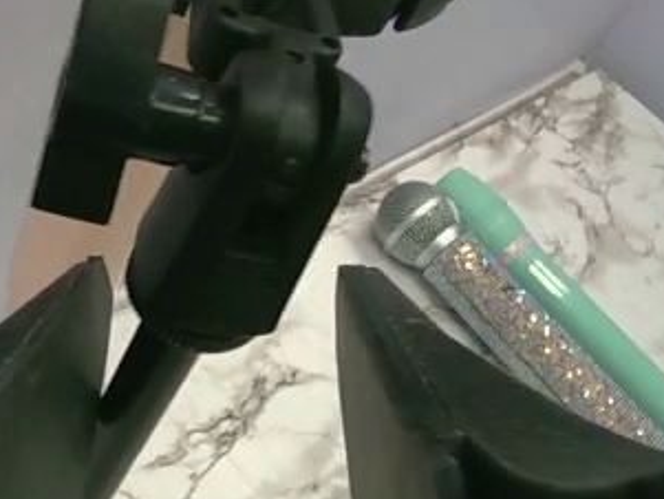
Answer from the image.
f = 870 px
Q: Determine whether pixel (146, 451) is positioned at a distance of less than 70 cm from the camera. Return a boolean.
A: true
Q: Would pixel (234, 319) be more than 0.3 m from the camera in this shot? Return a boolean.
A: false
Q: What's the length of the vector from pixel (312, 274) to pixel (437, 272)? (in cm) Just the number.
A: 7.5
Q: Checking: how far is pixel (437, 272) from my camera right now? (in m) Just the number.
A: 0.521
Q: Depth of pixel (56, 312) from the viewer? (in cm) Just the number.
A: 11.5
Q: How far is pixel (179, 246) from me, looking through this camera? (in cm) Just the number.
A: 11.5
